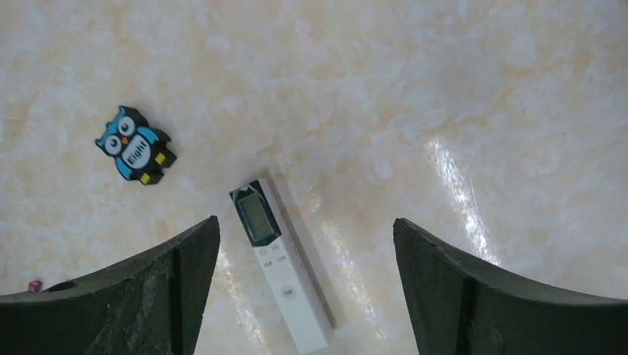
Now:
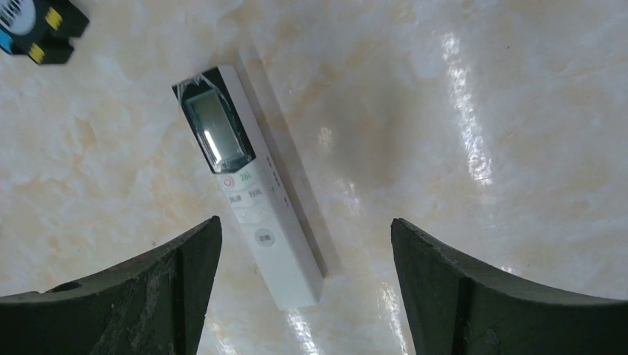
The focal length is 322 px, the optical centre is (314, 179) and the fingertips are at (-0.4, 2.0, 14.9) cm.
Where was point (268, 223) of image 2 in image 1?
[290, 280]
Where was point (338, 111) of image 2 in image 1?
[333, 202]
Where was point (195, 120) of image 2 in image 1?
[243, 212]
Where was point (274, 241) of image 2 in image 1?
[295, 294]
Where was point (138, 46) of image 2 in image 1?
[205, 170]
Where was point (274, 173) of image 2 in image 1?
[293, 246]
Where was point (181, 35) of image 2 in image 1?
[233, 162]
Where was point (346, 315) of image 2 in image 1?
out of view
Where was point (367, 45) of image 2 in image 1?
[347, 161]
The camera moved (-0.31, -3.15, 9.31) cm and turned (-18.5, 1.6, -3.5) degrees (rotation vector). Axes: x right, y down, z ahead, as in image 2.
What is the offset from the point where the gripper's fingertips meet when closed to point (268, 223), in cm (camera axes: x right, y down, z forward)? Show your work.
In image 1: (290, 280)
Lens distortion: small
Corrected for the turn = (290, 280) rotated by (18.5, -1.6, 3.5) degrees = (279, 171)
Parallax in y = 171 - 223 = -52 px
Pixels from centre = 171 - 179 = -8 px
Depth = (focal length * move down - pixels from centre * move ahead) / parallax = (322 * (-3.15) - (-8) * 9.31) / (-52) = (-1014.3 - (-74.48)) / (-52) = -939.82 / (-52) = 18.1 cm
Right of the camera = (x - centre x) * depth / focal length = (268 - 314) * 18.1 / 322 = -2.6 cm
Down from the camera = (y - centre y) * depth / focal length = (223 - 179) * 18.1 / 322 = 2.5 cm
Offset = (right, down, depth) - fingertips = (-2.6, 2.5, 18.1) - (-0.4, 2.0, 14.9) = (-2.2, 0.5, 3.2) cm
Between the fingers? no
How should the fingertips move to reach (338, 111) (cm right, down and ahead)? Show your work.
In image 1: (333, 202)
Lens distortion: small
Corrected for the turn = (333, 202) rotated by (18.5, -1.6, 3.5) degrees = (326, 97)
Parallax in y = 97 - 111 = -14 px
Pixels from centre = 97 - 179 = -82 px
Depth = (focal length * move down - pixels from centre * move ahead) / parallax = (322 * (-3.15) - (-82) * 9.31) / (-14) = (-1014.3 - (-763.42)) / (-14) = -250.88 / (-14) = 17.9 cm
Right of the camera = (x - centre x) * depth / focal length = (338 - 314) * 17.9 / 322 = 1.3 cm
Down from the camera = (y - centre y) * depth / focal length = (111 - 179) * 17.9 / 322 = -3.8 cm
Offset = (right, down, depth) - fingertips = (1.3, -3.8, 17.9) - (-0.4, 2.0, 14.9) = (1.7, -5.8, 3.0) cm
Between the fingers? no
